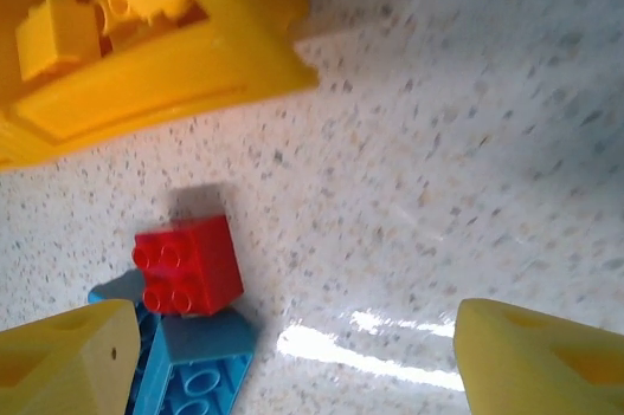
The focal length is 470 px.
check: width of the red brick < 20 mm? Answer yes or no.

no

